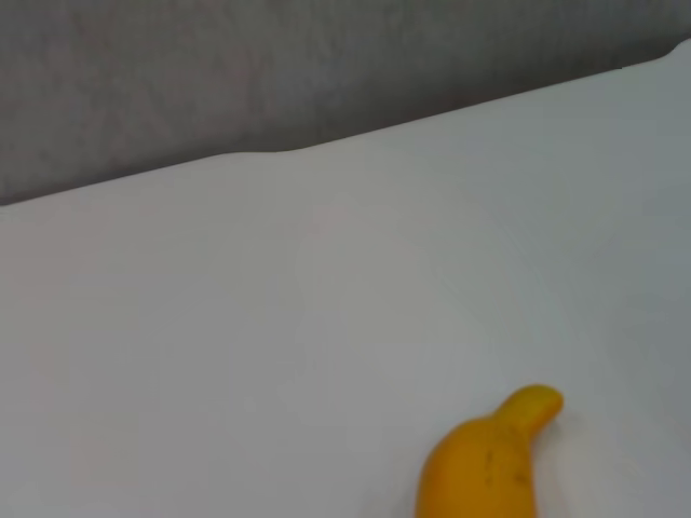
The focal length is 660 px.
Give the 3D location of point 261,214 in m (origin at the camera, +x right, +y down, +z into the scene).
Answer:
(-0.052, -0.032, 0.447)

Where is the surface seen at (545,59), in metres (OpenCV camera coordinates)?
(0.167, -0.163, 0.533)

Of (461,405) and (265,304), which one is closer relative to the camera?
(461,405)

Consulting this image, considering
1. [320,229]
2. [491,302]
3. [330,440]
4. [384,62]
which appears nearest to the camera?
[330,440]

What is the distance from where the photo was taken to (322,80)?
1.571ft

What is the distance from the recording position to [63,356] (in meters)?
0.373

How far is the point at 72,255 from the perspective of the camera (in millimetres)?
442

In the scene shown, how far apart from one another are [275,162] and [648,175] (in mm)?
258

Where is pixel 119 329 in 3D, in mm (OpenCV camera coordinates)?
(-126, 39, 380)

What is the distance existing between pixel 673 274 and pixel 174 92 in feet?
1.088

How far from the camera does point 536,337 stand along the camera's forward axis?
0.341 metres

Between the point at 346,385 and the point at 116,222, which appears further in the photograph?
the point at 116,222

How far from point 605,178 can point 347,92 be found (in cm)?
19.1

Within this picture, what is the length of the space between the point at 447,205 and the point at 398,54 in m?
0.135

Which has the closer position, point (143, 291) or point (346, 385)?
point (346, 385)

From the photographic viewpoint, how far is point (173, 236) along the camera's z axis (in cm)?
44.2

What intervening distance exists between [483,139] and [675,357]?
0.209 m

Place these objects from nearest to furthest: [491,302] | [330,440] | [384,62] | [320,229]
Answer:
[330,440], [491,302], [320,229], [384,62]

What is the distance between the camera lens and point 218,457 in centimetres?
31.4

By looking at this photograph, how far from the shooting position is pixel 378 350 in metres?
0.341

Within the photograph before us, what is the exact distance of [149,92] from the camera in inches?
17.49

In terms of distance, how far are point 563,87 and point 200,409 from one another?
1.210 ft

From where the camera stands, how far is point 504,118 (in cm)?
49.4
